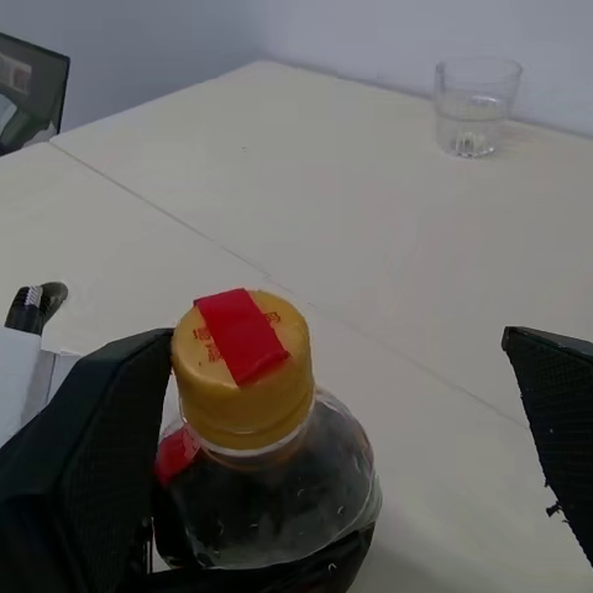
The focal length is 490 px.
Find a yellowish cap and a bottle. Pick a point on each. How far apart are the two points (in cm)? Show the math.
Yellowish cap: pixel (246, 416), depth: about 9.1 cm
Bottle: pixel (266, 475), depth: about 10.8 cm
Difference across the image: about 1.7 cm
Depth difference = 10.8 - 9.1 = 1.7 cm
Distance = sqrt(difference across the image^2 + depth difference^2) = sqrt(1.7^2 + 1.7^2) = 2.4 cm
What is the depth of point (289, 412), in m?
0.095
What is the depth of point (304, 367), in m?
0.094
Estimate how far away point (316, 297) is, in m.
0.363
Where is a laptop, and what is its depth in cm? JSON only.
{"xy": [27, 74], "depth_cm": 84.6}
